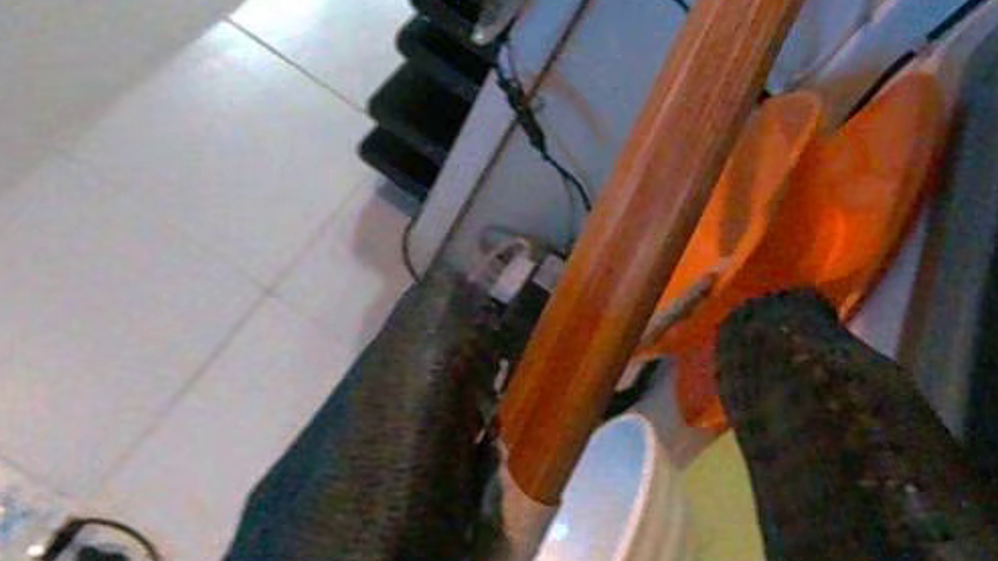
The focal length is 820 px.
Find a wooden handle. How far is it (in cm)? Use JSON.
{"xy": [719, 106], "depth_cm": 9.7}
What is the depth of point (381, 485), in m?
0.063
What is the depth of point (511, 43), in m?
0.610
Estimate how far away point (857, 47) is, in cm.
50.0
